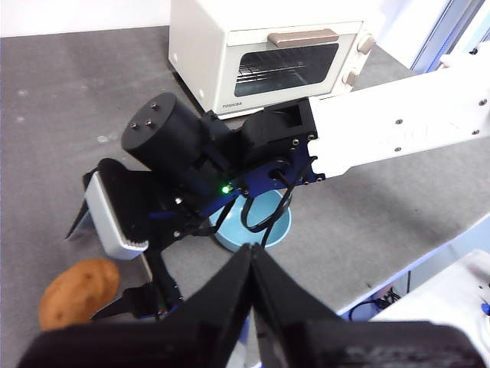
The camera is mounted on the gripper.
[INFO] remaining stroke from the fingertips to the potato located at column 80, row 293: 0.201 m
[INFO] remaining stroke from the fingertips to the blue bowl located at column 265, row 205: 0.382 m
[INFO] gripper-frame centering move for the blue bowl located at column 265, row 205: 0.022 m right / 0.146 m down
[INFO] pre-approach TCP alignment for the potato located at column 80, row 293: 0.181 m left / 0.166 m down
